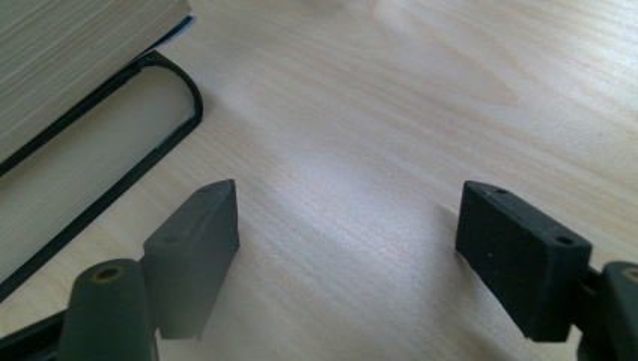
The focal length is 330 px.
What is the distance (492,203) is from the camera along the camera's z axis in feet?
0.249

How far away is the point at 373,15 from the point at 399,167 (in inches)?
3.08

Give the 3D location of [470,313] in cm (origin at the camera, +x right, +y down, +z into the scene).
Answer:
(4.6, 4.0, 9.8)

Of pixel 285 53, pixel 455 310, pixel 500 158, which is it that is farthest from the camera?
pixel 285 53

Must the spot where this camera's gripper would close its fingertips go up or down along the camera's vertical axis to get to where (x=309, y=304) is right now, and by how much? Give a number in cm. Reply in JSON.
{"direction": "down", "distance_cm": 3.2}

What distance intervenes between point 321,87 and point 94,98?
0.079 metres

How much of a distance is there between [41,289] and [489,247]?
135mm

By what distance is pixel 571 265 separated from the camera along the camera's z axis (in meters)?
0.060

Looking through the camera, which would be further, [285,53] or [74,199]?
[285,53]

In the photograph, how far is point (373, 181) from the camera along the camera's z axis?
116mm

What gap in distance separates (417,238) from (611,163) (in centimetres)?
7.7

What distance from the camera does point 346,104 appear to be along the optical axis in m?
0.130

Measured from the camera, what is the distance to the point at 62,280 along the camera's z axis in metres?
0.106

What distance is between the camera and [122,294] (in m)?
0.053

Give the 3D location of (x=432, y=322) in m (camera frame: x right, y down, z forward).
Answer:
(0.034, 0.043, 0.097)

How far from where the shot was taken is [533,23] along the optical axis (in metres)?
0.145

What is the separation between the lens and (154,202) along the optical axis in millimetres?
116

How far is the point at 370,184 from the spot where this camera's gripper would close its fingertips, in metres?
0.012

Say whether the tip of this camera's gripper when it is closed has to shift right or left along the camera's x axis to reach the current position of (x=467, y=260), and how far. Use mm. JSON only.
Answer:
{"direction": "right", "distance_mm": 39}

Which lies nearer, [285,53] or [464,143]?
[464,143]

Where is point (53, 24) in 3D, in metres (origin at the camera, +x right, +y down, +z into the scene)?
(-0.059, -0.034, 0.072)

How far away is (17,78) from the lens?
7.3 cm

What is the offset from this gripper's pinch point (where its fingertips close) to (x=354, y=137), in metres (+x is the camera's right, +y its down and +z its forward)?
(0.005, -0.023, 0.012)

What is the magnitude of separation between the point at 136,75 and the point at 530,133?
137 mm

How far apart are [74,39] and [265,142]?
6.4 cm

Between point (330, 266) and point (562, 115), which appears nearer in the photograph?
point (330, 266)

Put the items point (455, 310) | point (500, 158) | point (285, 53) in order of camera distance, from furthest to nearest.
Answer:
point (285, 53), point (500, 158), point (455, 310)
